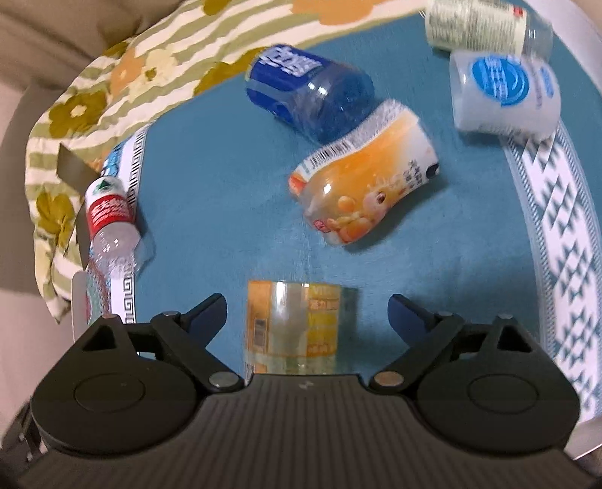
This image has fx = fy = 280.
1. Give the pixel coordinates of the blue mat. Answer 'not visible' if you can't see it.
x=211, y=210
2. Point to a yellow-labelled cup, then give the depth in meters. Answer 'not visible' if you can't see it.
x=295, y=327, 0.14m
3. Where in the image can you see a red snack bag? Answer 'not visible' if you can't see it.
not visible
